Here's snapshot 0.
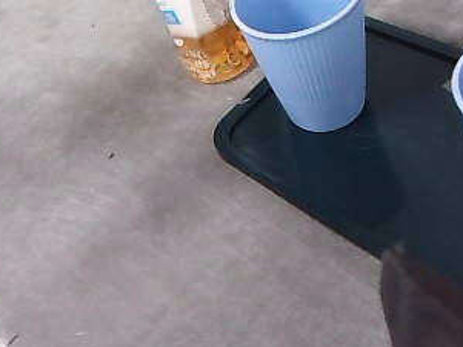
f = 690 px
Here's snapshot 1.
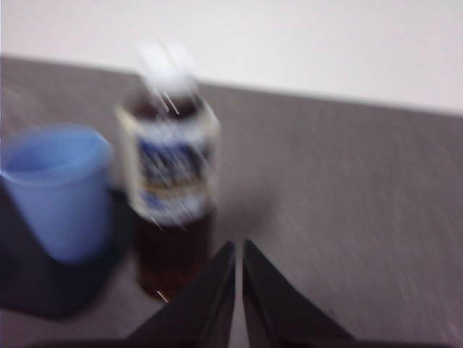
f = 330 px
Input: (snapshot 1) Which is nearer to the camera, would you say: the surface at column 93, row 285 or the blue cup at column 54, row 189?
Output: The blue cup at column 54, row 189.
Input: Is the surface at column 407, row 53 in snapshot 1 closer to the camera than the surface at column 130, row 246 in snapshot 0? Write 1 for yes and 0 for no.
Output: 0
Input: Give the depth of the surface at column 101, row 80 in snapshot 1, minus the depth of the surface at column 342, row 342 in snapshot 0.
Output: 0.273 m.
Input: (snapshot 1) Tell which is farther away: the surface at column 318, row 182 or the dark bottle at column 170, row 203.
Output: The surface at column 318, row 182.
